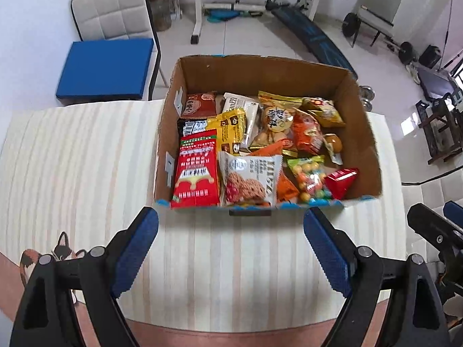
**Question:** Tell me how wide the red stick packet near x=197, y=184 is. Tell me briefly.
**Answer:** Probably around 54 millimetres.

**Question:** What's the depth of the red stick packet near x=197, y=184 in this frame? Tell me briefly.
**Answer:** Approximately 241 millimetres.

